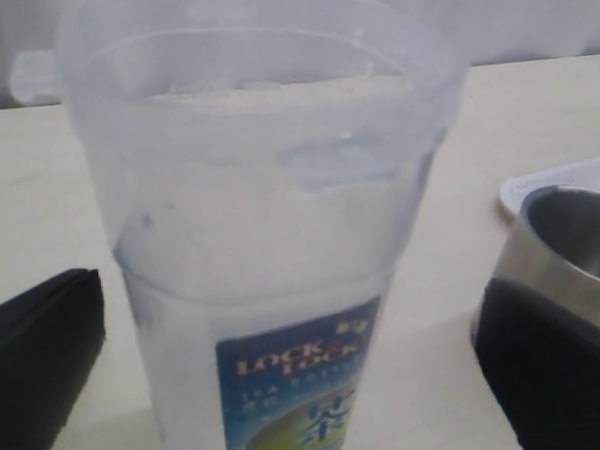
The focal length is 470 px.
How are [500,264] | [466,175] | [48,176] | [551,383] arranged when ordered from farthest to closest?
[466,175] → [48,176] → [500,264] → [551,383]

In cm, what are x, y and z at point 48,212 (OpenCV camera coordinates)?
(-15.8, -0.8, 29.7)

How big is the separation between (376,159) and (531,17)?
35.5 centimetres

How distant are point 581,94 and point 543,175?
0.748ft

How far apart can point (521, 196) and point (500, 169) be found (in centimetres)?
4.4

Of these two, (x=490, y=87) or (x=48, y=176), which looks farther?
(x=490, y=87)

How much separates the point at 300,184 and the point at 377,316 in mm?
122

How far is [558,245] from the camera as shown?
232 mm

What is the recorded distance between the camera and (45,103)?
412 mm

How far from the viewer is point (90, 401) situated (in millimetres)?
204

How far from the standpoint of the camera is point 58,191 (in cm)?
31.5

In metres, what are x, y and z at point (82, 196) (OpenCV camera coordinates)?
(-0.145, -0.019, 0.313)

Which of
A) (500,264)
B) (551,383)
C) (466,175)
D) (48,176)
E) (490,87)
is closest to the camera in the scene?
(551,383)

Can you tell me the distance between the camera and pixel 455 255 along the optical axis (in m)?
0.295

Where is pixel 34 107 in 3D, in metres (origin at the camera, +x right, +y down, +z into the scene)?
(-0.229, -0.101, 0.403)

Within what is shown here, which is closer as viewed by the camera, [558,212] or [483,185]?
[558,212]

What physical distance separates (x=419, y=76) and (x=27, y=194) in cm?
41.8

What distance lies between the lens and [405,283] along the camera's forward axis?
0.273 metres

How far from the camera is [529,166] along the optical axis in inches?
15.45

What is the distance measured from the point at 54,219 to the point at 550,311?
0.286 m

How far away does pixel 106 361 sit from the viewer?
22.0cm

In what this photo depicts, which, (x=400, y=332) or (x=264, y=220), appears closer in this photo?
(x=400, y=332)

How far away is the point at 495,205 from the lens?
0.343 m
